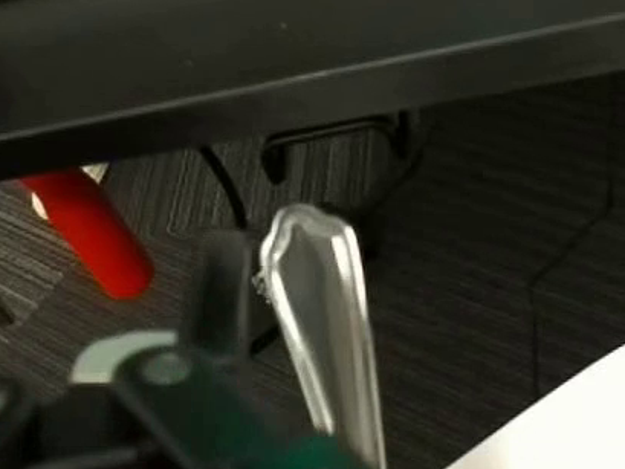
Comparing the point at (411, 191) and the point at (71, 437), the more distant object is the point at (411, 191).
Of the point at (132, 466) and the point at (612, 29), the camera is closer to the point at (132, 466).
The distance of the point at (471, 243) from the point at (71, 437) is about 44 inches.
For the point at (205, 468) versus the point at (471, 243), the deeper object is the point at (471, 243).
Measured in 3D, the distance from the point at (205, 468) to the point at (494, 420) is 41 inches.
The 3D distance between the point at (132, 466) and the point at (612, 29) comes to 6 inches.
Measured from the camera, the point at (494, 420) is 43 inches away.
